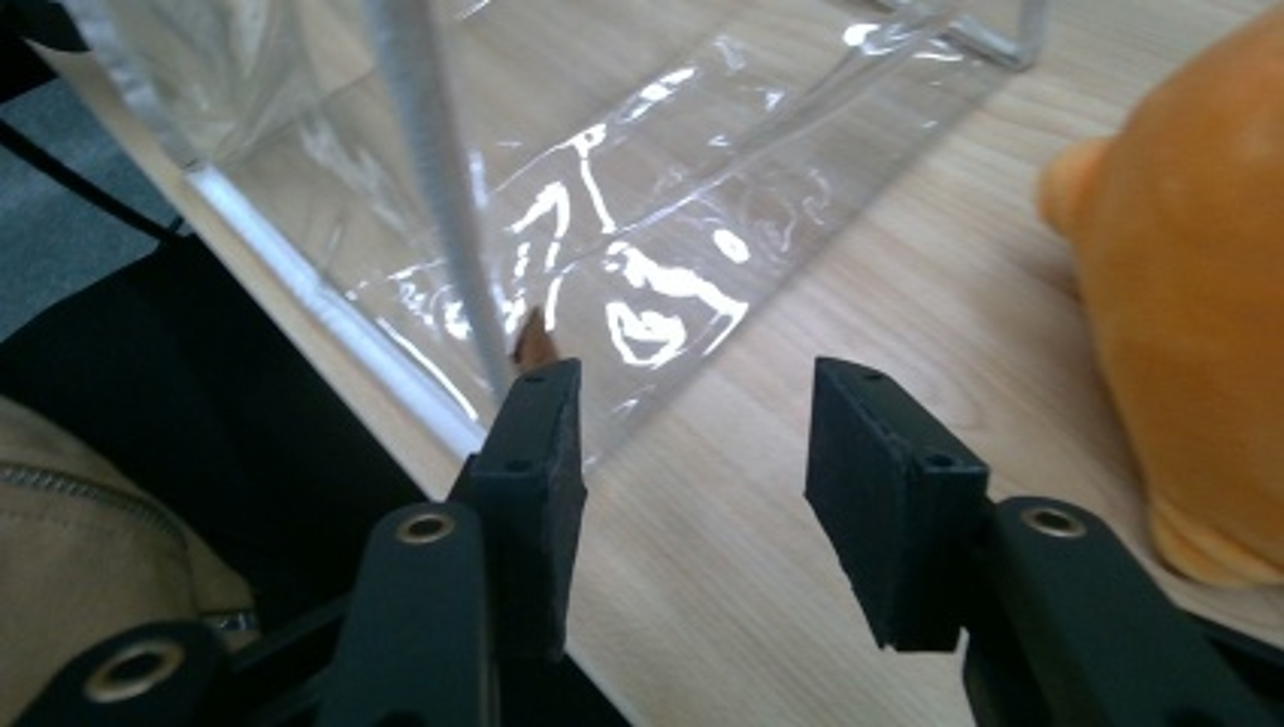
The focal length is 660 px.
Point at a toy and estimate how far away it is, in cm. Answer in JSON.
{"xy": [1197, 255], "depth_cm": 12.6}
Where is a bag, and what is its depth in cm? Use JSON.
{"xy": [637, 198], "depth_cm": 23.0}
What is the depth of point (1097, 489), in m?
0.170
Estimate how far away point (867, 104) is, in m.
0.244
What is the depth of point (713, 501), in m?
0.177
